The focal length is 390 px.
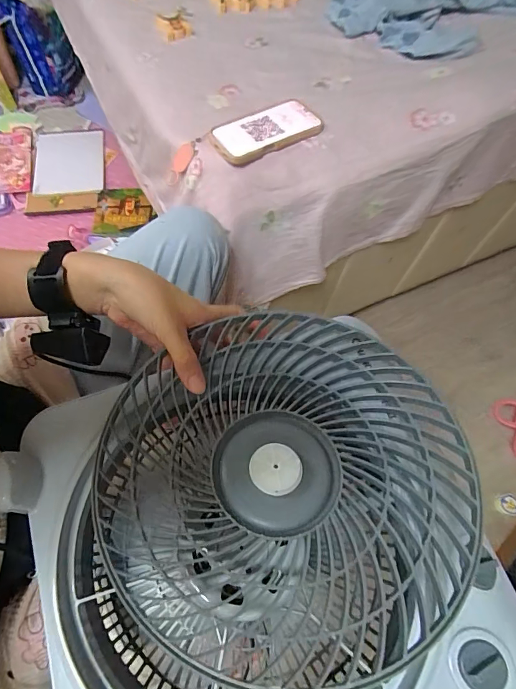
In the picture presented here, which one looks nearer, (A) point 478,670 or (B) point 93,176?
(A) point 478,670

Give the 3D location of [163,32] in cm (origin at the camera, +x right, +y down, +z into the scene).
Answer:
(-17.5, -53.3, 72.4)

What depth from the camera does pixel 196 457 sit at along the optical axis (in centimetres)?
29.2

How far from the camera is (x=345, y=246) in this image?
28.25 inches

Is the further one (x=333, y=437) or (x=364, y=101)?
(x=364, y=101)

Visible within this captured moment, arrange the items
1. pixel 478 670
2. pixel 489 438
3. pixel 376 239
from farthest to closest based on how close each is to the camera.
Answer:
pixel 489 438
pixel 376 239
pixel 478 670

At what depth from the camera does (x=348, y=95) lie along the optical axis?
681mm

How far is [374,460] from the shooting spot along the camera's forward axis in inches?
11.55

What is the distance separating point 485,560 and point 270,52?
78.4cm

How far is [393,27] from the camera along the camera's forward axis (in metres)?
0.760

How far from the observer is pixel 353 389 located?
0.323m

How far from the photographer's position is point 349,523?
0.893 feet

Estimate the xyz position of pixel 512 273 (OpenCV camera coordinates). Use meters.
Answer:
(0.648, -0.170, 1.145)

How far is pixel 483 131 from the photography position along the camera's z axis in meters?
0.664

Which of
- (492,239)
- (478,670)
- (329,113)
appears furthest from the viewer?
(492,239)

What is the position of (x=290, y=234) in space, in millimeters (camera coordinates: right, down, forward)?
(42, -167, 652)

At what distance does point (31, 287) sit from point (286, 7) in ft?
2.517

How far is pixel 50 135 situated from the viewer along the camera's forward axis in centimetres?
131.2

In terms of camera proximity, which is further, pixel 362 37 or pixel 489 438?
pixel 489 438

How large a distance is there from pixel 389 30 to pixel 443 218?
0.330m

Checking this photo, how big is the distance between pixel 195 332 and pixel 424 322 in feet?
2.877

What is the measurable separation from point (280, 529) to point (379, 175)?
1.807 ft

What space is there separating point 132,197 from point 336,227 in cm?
71.3
